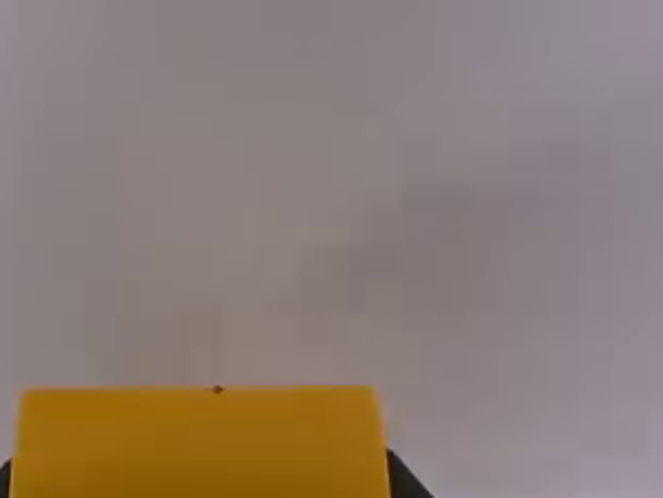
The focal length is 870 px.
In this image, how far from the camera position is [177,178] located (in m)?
0.116

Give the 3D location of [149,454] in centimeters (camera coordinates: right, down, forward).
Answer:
(-1.7, 1.9, 8.2)

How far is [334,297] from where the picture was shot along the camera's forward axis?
0.422 feet

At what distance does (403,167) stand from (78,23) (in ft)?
0.154

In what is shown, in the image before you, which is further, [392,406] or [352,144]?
[392,406]

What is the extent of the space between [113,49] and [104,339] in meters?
0.045

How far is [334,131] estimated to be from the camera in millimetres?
116

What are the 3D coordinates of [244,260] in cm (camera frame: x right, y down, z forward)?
(-1.3, 0.2, 12.3)

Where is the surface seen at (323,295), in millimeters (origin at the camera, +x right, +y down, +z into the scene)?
(-1, 7, 128)

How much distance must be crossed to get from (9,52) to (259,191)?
0.038 m

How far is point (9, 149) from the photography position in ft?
0.360

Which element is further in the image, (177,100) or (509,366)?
(509,366)

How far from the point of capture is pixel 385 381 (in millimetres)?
138

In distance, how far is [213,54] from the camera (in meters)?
0.108

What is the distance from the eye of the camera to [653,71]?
11.8 cm

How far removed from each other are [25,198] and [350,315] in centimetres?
5.0

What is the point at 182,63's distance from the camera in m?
0.108

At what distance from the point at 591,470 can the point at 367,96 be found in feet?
0.253

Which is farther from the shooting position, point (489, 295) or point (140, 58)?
point (489, 295)

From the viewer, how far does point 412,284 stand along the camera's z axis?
5.09 inches
